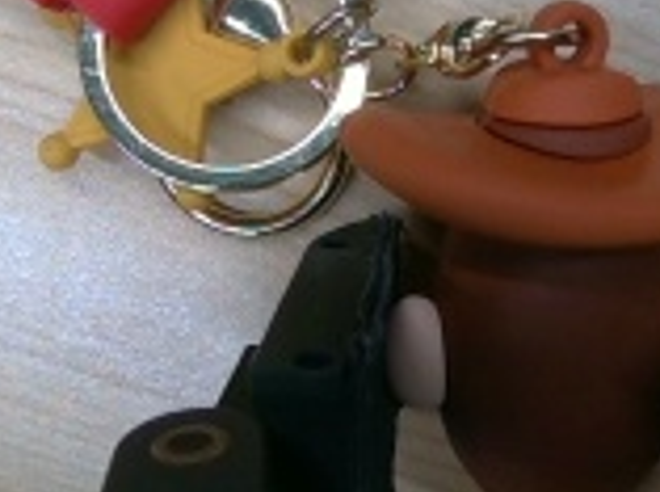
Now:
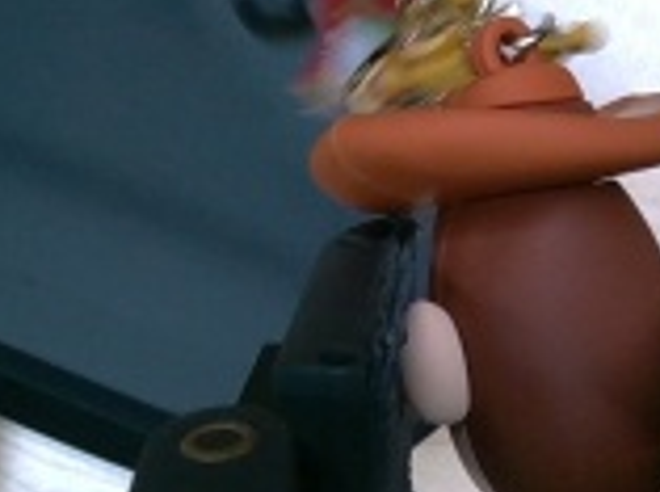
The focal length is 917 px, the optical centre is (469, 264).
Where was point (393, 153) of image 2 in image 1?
moved
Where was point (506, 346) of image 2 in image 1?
moved
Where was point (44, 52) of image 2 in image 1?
out of view
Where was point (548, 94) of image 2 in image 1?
on the gripper
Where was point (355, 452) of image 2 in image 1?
on the gripper
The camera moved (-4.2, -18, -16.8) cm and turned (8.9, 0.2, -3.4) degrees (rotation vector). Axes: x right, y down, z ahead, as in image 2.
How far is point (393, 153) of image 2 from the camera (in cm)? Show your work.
In image 1: it moved, so can't triangulate
Depth by eye: about 9.1 cm
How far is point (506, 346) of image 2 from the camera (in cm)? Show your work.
In image 1: it moved, so can't triangulate
Depth by eye: about 9.1 cm
